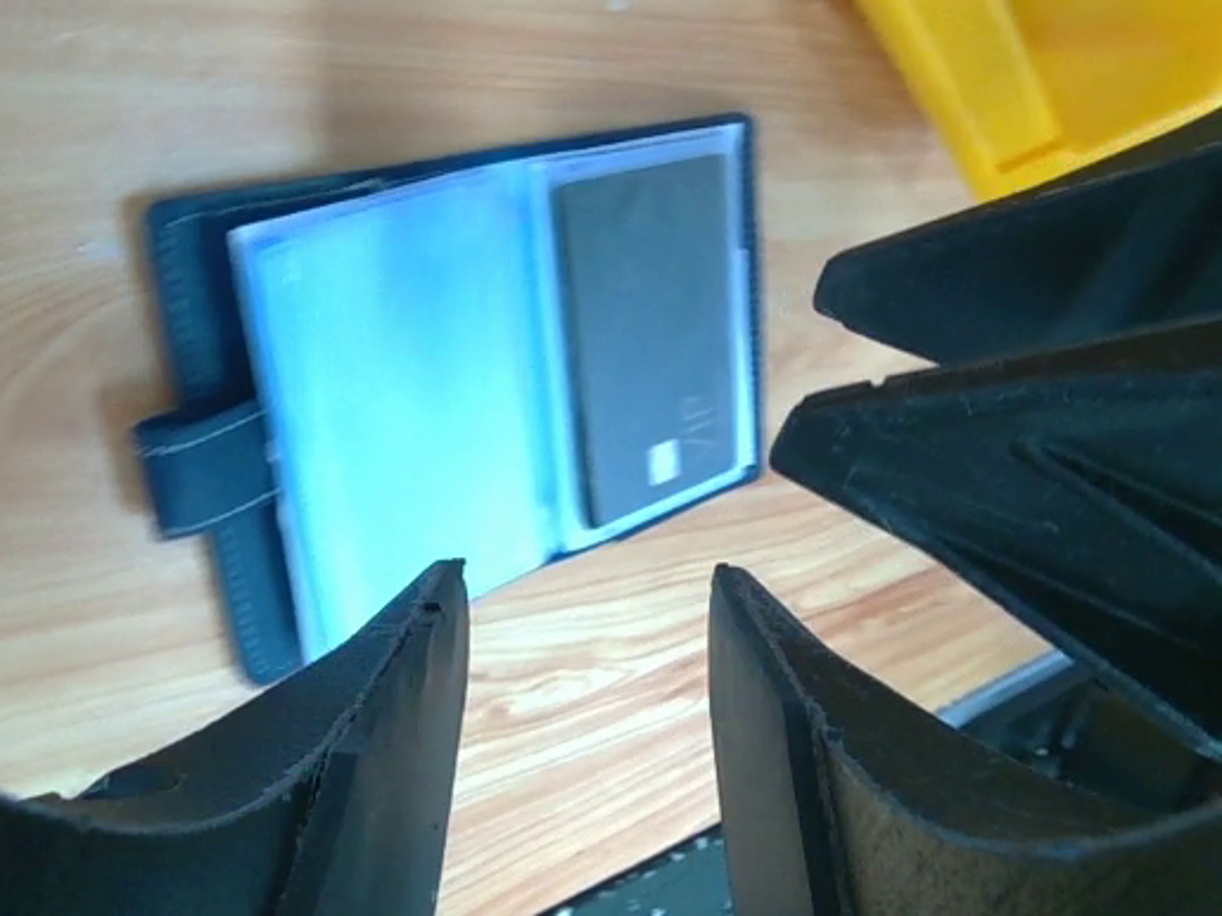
To drag the yellow bin near column 1054, row 70 toward the middle of the image, which side of it do you hold, right or left? Format: JSON
Answer: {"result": "left"}
Suppose the left side of the image were blacked out. Would the part of the yellow bin near column 1054, row 70 be hidden? Format: JSON
Answer: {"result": "no"}
If a claw at its widest opening fit the grey credit card near column 641, row 219 with no room to spare, could it pick up the card holder near column 511, row 278? Format: JSON
Answer: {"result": "no"}
Would someone be mistaken to describe the grey credit card near column 641, row 219 as bigger than the card holder near column 511, row 278? Format: JSON
Answer: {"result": "yes"}
